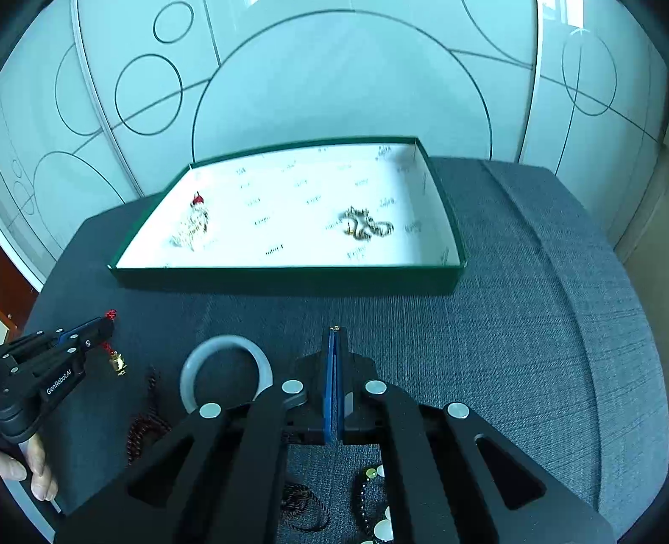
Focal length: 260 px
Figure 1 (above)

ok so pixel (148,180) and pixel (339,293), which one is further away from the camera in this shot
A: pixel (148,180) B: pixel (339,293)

A

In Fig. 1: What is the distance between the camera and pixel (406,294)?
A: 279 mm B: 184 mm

B

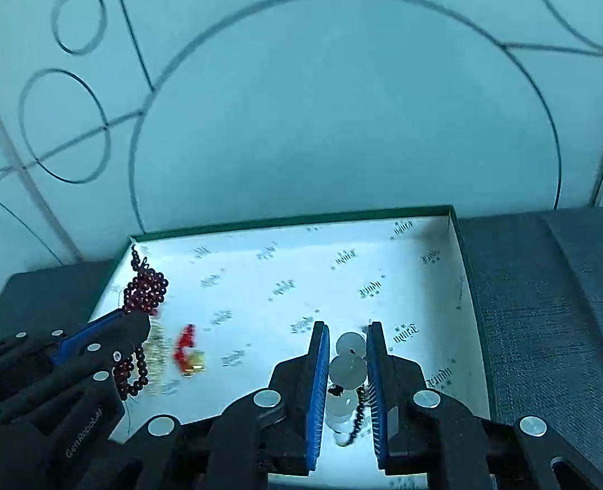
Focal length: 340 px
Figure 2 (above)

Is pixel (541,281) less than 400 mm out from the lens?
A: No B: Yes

B

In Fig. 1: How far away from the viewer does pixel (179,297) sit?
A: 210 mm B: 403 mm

A

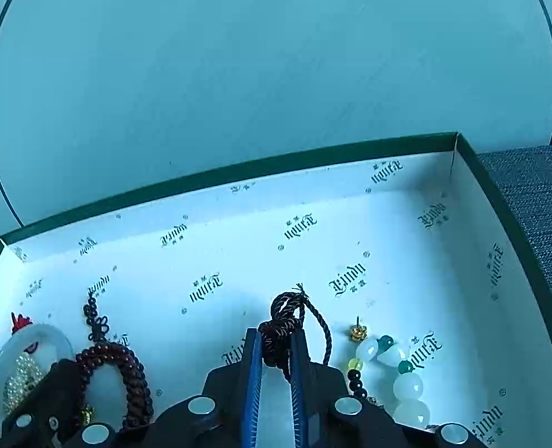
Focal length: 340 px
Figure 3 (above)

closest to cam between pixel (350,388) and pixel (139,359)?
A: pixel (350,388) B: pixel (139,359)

A

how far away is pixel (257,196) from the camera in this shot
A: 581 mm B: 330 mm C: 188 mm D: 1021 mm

C

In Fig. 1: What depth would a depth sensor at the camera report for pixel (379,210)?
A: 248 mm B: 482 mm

A

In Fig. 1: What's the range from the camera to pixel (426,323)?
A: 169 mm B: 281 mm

A

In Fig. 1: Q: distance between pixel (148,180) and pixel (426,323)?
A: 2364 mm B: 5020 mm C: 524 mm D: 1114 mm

C

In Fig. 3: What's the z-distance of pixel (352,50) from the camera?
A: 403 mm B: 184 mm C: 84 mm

B

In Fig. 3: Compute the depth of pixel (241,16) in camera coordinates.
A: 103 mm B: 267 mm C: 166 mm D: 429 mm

C

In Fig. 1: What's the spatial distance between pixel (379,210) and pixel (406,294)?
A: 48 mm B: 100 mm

B

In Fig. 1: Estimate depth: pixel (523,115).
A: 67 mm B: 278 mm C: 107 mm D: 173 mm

B

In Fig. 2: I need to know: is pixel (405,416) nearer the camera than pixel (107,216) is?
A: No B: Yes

B

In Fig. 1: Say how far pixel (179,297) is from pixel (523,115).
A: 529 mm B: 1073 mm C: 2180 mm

A

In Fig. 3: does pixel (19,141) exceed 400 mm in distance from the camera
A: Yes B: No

B

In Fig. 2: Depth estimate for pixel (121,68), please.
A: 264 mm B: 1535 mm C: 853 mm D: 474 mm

A

